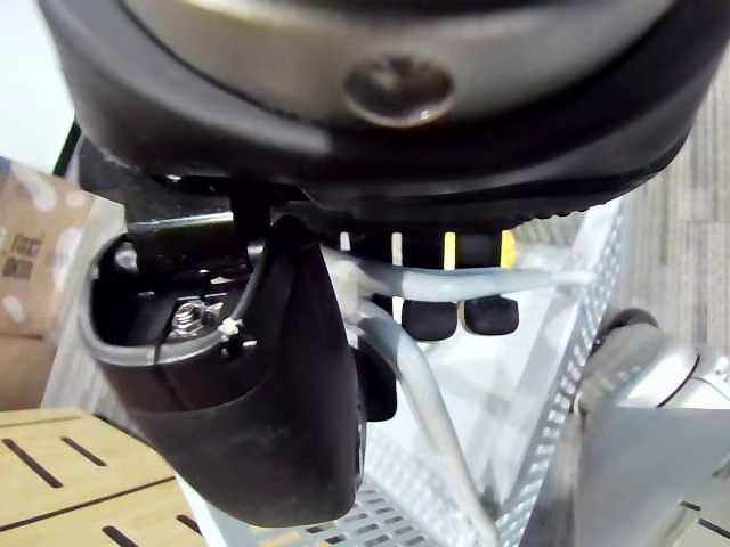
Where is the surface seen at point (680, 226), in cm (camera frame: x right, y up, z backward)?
(43.5, 7.5, -48.1)

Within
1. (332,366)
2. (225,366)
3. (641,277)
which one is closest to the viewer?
(225,366)

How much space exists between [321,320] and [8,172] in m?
1.325

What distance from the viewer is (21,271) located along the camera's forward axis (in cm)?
89.7

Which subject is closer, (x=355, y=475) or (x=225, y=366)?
(x=225, y=366)

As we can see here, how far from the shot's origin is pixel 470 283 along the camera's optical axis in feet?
0.339

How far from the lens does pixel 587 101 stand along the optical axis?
5.0 centimetres

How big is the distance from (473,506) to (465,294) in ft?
0.361

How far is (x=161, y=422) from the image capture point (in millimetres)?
50

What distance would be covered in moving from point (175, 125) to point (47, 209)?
3.964ft

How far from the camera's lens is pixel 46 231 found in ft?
2.980

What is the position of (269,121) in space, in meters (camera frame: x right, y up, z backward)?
(-0.014, 0.022, -0.048)

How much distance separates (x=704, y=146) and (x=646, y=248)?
166 millimetres

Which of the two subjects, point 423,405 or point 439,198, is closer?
point 439,198

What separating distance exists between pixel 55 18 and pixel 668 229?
0.643m

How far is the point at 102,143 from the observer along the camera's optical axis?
51mm

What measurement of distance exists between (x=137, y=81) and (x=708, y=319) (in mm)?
619

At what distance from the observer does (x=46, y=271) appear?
2.996ft

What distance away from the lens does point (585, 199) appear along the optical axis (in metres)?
0.070

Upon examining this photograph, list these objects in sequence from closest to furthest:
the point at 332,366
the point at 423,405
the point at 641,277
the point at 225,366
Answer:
the point at 225,366 → the point at 332,366 → the point at 423,405 → the point at 641,277

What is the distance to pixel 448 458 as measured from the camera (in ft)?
0.412

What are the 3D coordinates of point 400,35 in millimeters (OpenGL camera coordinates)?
(3, 29, -41)

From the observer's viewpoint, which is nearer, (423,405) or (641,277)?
(423,405)
